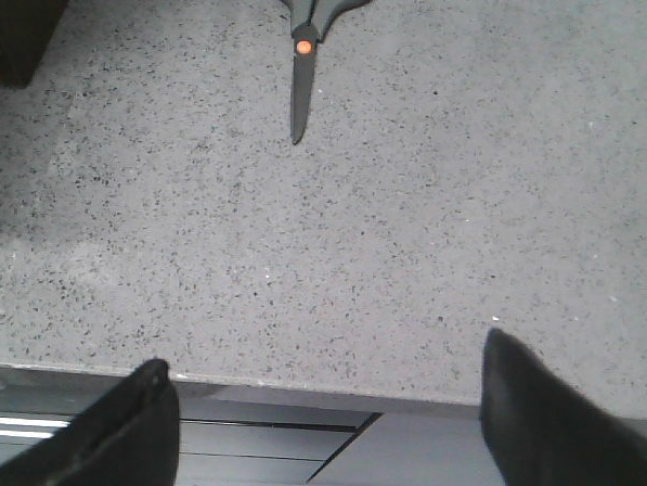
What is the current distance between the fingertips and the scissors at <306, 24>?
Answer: 333 millimeters
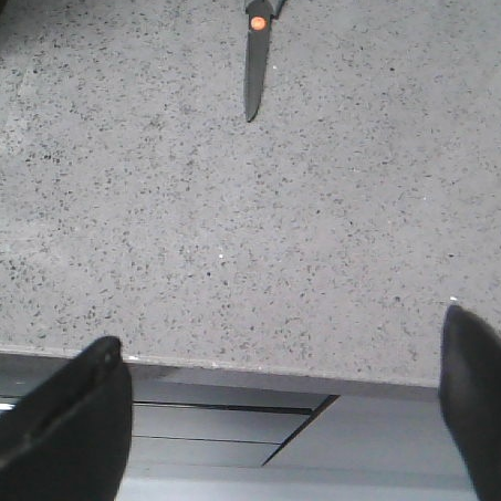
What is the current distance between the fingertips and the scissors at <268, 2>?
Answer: 331 millimeters
